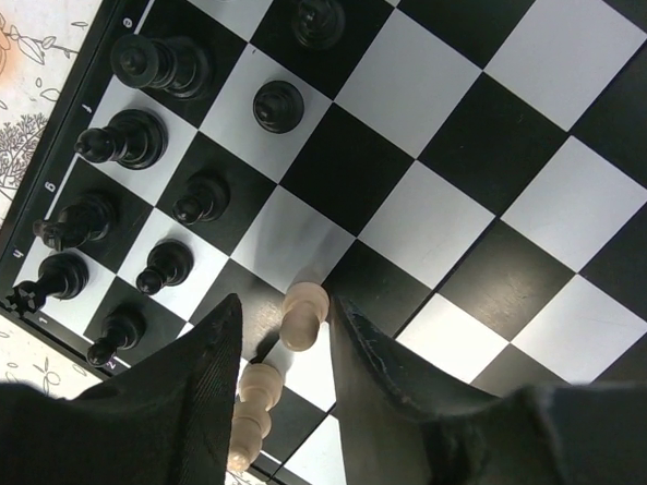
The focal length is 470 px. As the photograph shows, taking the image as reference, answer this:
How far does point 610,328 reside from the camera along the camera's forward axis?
163 millimetres

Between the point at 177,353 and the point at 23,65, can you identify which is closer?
the point at 177,353

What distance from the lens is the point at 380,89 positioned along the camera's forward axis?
145mm

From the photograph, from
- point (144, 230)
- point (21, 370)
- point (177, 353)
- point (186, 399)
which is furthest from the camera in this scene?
point (21, 370)

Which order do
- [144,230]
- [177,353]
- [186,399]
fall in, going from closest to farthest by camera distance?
[186,399]
[177,353]
[144,230]

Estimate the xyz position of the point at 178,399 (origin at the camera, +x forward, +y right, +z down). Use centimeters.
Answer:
(6.6, -2.1, 2.3)

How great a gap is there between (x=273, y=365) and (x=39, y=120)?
0.129 meters

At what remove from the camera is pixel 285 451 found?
0.188 meters

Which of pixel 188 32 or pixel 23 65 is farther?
pixel 23 65

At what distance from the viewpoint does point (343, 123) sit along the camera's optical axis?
149 mm

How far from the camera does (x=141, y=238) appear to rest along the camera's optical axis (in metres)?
0.165

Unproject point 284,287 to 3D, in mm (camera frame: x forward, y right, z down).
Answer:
(167, -14, 16)

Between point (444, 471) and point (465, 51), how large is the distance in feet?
0.412

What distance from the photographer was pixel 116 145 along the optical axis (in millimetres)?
130

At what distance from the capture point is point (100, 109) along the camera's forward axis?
153 millimetres

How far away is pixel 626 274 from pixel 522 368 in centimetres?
4.6

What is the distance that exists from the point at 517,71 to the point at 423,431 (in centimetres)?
12.7

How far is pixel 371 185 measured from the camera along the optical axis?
6.07 inches

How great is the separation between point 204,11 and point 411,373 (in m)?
0.122

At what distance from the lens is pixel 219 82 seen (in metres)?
0.148

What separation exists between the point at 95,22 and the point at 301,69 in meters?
0.068

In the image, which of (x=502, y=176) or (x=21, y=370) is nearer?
(x=502, y=176)

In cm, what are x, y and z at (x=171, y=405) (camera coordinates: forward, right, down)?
(6.1, -2.0, 2.2)
